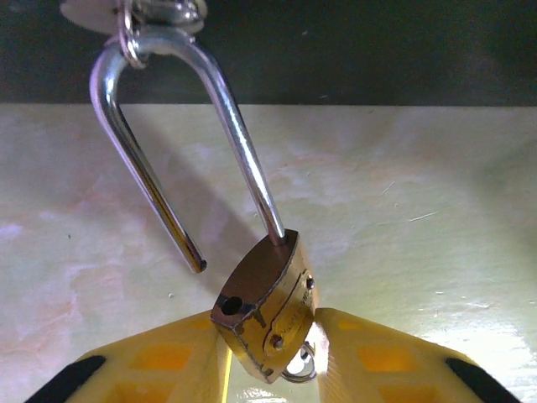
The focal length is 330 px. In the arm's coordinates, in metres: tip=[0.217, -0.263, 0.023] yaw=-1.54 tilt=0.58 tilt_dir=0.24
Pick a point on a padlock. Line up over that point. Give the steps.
Padlock: at (263, 310)
Going straight down, the gripper lands at: (272, 304)
Offset right in the picture ≈ 0.001 m
Offset up in the picture ≈ 0.005 m
Picture right, in the arm's axes = (cos(yaw), sin(yaw)) = (cos(-1.54), sin(-1.54)) = (0.031, -1.000)
Picture up, in the arm's axes = (-sin(yaw), cos(yaw)) = (1.000, 0.031)
Move = offset right × picture right + offset up × picture up = 0.001 × (0.031, -1.000) + 0.005 × (1.000, 0.031) = (0.005, -0.001) m
Target = tip + move = (0.217, -0.263) + (0.005, -0.001) = (0.222, -0.264) m
Distance to move = √(0.005² + (-0.001)²) = 0.005 m
Already lined up (within 0.02 m)? 0.005 < 0.02, so yes
